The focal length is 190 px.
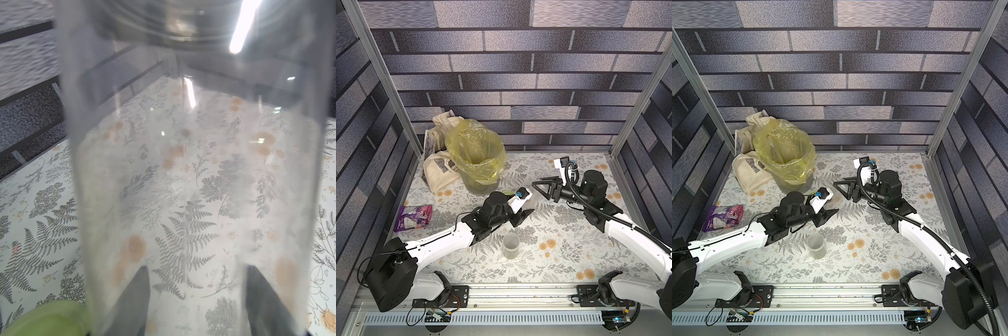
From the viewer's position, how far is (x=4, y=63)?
42.5cm

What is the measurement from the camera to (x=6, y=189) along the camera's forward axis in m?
0.43

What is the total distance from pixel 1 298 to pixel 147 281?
229 millimetres

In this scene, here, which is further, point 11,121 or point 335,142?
point 11,121

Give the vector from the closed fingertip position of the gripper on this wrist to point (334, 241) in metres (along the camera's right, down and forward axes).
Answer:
(0.239, 0.056, 0.160)

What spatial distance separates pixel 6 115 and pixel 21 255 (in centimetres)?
28.6

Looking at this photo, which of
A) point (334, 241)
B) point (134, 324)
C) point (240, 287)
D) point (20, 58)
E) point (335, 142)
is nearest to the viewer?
point (134, 324)

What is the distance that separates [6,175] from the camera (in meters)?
0.49

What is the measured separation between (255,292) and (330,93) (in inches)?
24.15

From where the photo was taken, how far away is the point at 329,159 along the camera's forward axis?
0.35m

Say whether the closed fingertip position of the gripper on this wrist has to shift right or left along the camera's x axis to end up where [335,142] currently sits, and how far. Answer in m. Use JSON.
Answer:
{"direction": "right", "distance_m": 0.364}

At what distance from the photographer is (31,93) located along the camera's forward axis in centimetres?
47.5

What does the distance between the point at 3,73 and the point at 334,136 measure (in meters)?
0.72

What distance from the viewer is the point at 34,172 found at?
455 mm

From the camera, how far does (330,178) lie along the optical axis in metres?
0.32

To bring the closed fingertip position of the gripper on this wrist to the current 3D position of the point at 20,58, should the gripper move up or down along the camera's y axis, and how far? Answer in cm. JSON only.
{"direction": "up", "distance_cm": 26.3}

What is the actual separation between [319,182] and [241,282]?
25.1cm

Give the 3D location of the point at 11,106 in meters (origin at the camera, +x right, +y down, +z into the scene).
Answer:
(-0.328, -0.124, 0.458)

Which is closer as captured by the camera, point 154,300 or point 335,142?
point 154,300

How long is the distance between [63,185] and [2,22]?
12.03 inches

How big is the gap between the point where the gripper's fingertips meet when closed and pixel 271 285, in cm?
21.9

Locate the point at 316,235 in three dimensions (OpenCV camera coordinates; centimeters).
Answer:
(23.1, 9.9, 26.3)

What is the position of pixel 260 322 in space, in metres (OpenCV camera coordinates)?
(0.040, 0.061, 0.075)

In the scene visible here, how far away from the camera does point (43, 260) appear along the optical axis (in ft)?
1.05

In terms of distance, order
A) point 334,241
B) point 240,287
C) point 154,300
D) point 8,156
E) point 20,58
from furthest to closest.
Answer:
point 8,156, point 20,58, point 334,241, point 240,287, point 154,300

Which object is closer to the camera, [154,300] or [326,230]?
[154,300]

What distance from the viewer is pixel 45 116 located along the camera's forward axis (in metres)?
0.51
